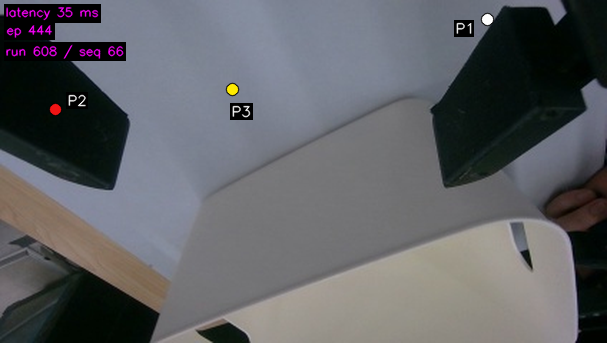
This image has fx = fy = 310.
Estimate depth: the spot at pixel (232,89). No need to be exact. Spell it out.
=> twenty-four centimetres
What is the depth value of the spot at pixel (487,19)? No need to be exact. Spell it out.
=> twenty-two centimetres
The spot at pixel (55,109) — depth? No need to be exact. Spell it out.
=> seven centimetres
